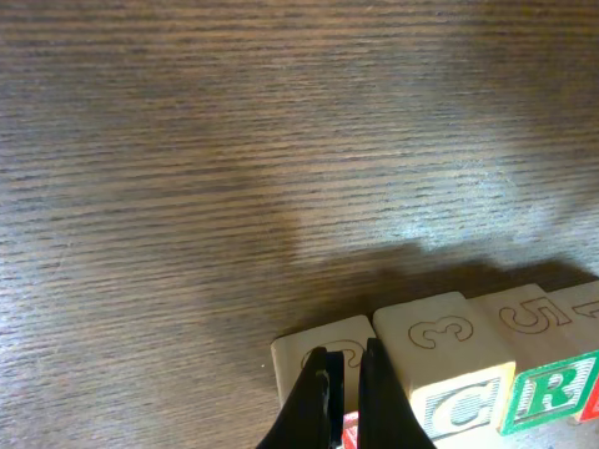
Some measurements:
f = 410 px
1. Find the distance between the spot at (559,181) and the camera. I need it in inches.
4.4 inches
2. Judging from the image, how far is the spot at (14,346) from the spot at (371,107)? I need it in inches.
4.1 inches
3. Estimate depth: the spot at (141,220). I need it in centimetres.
9.5 centimetres
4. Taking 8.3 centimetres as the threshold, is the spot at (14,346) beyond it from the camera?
Yes
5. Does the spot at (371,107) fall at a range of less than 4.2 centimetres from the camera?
No
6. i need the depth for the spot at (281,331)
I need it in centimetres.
11.9 centimetres
